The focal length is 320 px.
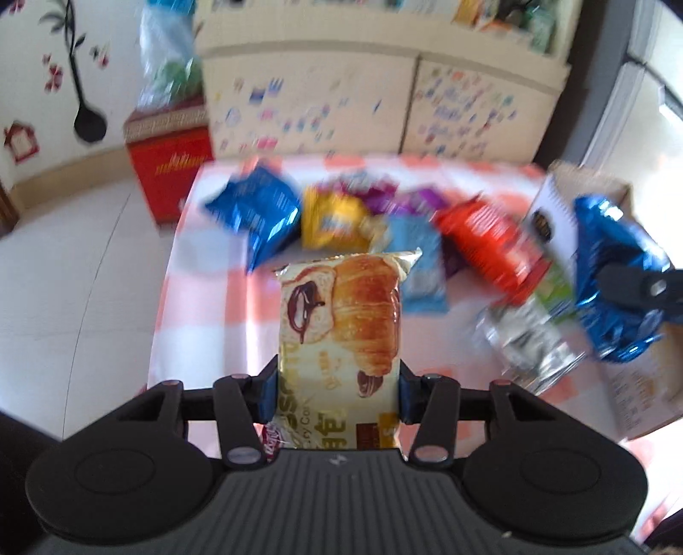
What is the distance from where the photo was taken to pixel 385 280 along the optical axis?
131mm

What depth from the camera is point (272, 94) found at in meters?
0.34

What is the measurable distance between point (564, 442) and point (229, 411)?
0.09 metres

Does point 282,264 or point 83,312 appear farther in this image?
point 83,312

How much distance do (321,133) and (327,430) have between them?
15.01 inches

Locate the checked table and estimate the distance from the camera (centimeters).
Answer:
[214, 325], 22.8 centimeters

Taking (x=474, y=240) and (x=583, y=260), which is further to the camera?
(x=474, y=240)

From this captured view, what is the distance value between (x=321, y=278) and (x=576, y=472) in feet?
0.38

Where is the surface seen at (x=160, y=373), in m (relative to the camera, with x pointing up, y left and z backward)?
(-0.064, 0.129, -0.201)

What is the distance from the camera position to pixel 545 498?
0.04 meters

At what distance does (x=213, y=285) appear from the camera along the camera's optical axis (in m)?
0.25

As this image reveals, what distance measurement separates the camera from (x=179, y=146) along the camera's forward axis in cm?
51.6

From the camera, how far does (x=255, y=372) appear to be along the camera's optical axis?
0.679ft

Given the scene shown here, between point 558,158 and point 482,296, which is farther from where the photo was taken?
point 558,158

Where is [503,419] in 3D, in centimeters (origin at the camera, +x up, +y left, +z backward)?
(-3.4, -4.3, -6.9)

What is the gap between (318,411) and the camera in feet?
0.36

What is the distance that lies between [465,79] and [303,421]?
444 millimetres

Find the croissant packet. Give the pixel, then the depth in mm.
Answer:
(342, 337), 119 mm

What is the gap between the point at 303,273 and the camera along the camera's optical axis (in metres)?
0.14
